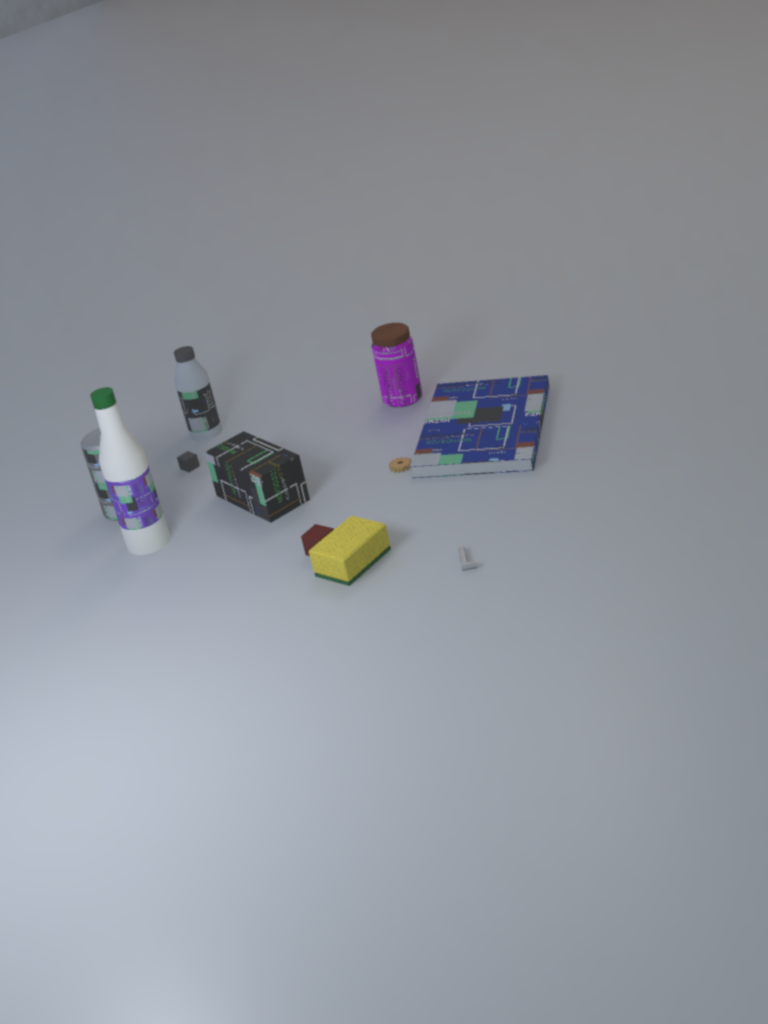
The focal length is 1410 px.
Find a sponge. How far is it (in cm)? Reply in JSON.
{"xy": [350, 550], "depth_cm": 174.2}
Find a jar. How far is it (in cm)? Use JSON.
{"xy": [396, 365], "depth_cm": 209.6}
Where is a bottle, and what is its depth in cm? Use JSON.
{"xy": [128, 479], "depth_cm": 184.5}
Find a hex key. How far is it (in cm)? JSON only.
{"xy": [465, 560], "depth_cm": 173.5}
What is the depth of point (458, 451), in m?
1.950
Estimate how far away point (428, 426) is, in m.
2.029
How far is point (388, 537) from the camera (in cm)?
179.2
